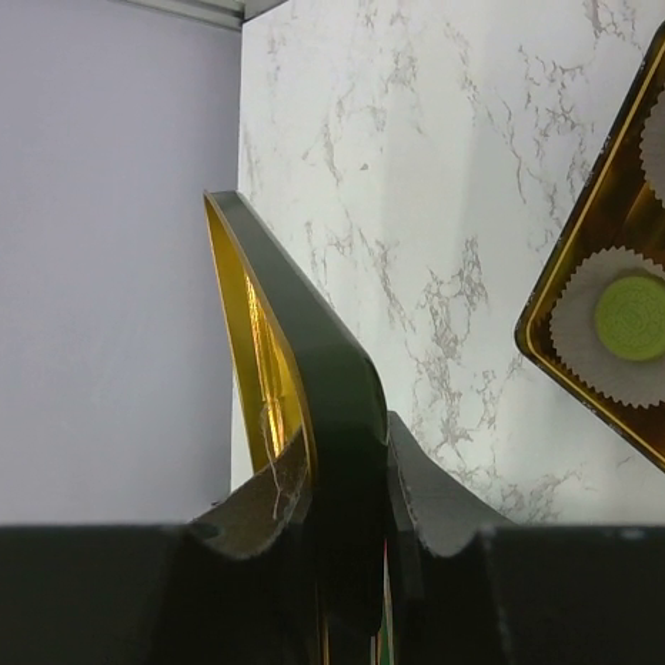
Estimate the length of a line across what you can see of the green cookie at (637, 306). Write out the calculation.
True span ≈ 4.3 cm
Edges: (637, 276), (637, 360)
Apparent span = 360 - 276 = 84 px
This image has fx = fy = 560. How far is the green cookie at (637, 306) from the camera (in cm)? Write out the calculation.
Depth = focal length × true span / apparent span = 560 × 4.3 / 84 = 28.7 cm
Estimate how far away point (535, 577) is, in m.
0.032
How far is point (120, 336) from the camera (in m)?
0.765
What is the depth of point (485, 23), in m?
0.372
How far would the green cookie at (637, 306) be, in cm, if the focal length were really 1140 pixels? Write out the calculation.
Depth = focal length × true span / apparent span = 1140 × 4.3 / 84 = 58.4 cm
